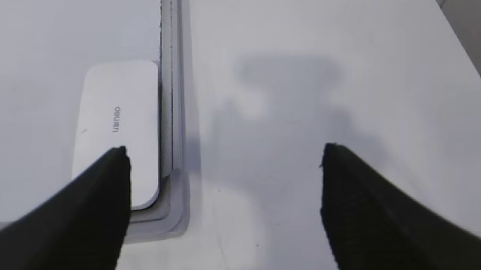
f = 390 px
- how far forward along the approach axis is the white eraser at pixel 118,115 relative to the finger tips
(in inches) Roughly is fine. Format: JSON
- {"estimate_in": 7}
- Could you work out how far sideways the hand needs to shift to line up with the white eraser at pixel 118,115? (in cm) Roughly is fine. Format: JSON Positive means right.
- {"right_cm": -8}
